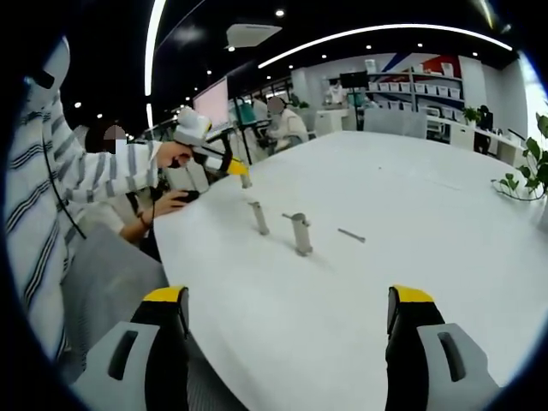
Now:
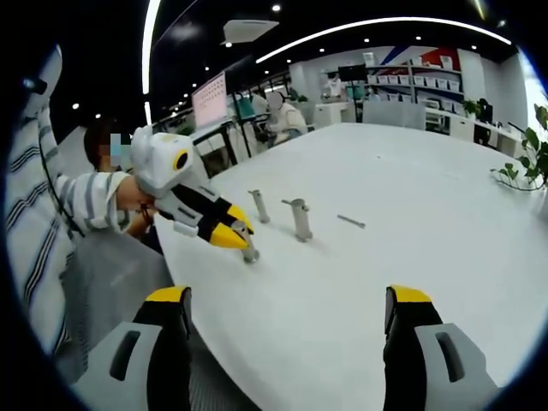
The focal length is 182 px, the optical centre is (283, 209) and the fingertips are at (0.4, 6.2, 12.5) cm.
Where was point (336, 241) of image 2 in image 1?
[336, 255]
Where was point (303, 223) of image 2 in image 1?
[303, 238]
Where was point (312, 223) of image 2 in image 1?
[313, 238]
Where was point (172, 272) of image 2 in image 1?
[169, 279]
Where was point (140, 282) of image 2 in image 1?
[138, 290]
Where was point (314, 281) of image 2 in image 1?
[314, 296]
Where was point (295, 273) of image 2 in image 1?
[295, 287]
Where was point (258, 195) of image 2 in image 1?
[258, 207]
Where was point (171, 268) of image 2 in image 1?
[168, 275]
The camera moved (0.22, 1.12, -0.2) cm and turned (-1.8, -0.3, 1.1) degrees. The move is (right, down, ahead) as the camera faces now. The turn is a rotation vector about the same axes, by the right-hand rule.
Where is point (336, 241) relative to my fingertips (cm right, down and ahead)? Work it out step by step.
In image 1: (336, 255)
Lens distortion: small
With the camera's turn undone = (336, 255) rotated by (1.8, 0.3, -1.1) degrees = (337, 248)
Disparity in y = 248 - 241 = 7 px, too small to triangulate
Depth by eye: about 25.7 cm
Right of the camera: about 7.9 cm
Down from the camera: about 4.8 cm
Offset = (right, down, depth) - fingertips = (7.9, 4.8, 25.7) - (0.4, 6.2, 12.5) = (7.5, -1.4, 13.2) cm
Between the fingers? no
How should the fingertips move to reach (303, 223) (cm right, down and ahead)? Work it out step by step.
In image 1: (303, 238)
Lens distortion: small
With the camera's turn undone = (303, 238) rotated by (1.8, 0.3, -1.1) degrees = (304, 232)
Disparity in y = 232 - 223 = 9 px, too small to triangulate
Depth by eye: about 25.6 cm
Right of the camera: about 2.9 cm
Down from the camera: about 2.1 cm
Offset = (right, down, depth) - fingertips = (2.9, 2.1, 25.6) - (0.4, 6.2, 12.5) = (2.5, -4.1, 13.1) cm
Between the fingers? no
